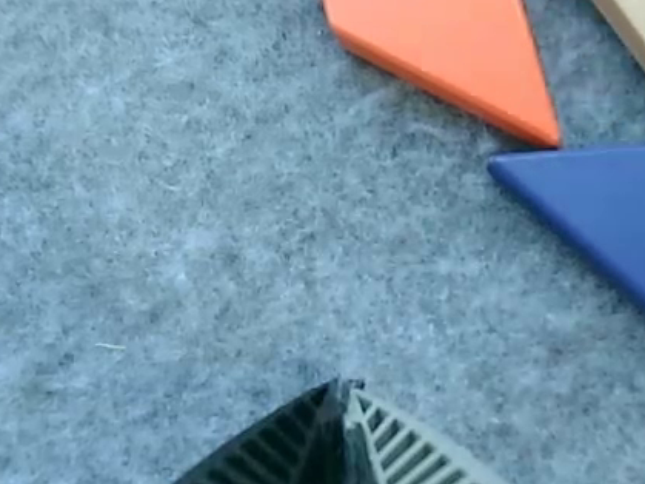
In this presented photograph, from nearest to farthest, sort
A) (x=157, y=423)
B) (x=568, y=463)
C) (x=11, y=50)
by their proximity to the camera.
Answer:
(x=568, y=463)
(x=157, y=423)
(x=11, y=50)

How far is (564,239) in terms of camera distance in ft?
0.424

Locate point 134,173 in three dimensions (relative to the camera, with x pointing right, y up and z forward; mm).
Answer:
(-40, 14, 153)

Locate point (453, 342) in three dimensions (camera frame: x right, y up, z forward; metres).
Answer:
(0.025, -0.019, 0.132)

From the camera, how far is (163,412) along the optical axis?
0.471 feet

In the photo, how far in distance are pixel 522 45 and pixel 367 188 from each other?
39mm

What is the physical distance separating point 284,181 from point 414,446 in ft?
0.209

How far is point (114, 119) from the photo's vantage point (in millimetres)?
156

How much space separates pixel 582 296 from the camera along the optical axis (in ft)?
0.416

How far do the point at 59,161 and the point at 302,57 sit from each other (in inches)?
2.26

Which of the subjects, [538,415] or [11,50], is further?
[11,50]

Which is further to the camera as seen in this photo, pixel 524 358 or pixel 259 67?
pixel 259 67

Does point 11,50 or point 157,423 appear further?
point 11,50

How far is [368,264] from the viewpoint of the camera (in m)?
0.138

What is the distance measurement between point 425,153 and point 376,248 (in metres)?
0.021

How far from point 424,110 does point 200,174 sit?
0.158 feet

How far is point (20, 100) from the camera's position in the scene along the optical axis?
162mm

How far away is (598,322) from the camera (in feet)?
0.412

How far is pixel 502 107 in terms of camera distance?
0.127m

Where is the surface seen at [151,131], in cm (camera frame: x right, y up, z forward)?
(-3.6, 2.3, 15.3)

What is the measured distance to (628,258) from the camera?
4.64 inches

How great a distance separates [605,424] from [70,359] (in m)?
0.109

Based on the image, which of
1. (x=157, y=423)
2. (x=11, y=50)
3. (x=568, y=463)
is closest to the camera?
(x=568, y=463)
